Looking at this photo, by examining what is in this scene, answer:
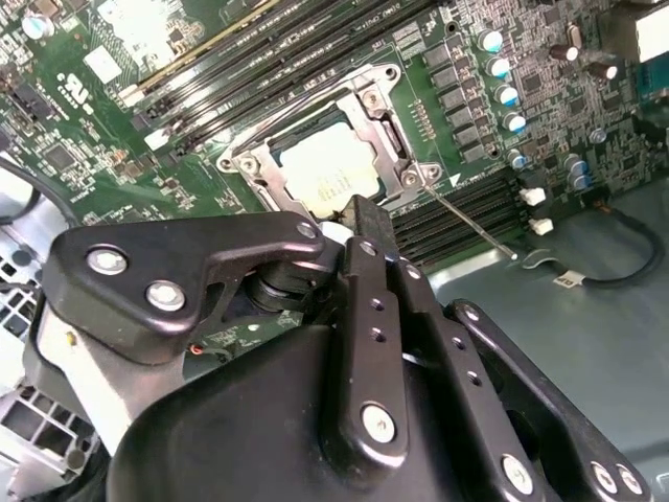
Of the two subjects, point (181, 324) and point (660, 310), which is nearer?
point (181, 324)

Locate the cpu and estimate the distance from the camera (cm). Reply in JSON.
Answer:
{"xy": [329, 168], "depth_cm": 21.0}

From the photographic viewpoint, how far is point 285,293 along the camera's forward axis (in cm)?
11.0

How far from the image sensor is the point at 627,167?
21.9 cm

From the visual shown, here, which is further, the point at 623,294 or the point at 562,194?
the point at 562,194

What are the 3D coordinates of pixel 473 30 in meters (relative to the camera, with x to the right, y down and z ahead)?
(0.062, -0.097, 0.183)

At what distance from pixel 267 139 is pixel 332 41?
55mm

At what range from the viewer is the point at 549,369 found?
0.180 metres

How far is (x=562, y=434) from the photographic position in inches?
3.41

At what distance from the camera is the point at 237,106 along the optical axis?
19.7 cm

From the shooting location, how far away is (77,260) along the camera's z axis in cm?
6.8

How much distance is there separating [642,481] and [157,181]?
0.739 ft

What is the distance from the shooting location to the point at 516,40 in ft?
0.607

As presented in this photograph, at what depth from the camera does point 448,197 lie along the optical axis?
22.7 centimetres

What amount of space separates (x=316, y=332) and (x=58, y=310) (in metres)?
0.046

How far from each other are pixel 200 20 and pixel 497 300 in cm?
19.9

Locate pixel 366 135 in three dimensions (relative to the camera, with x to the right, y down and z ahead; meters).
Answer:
(0.016, -0.055, 0.201)

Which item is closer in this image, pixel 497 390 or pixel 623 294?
pixel 497 390
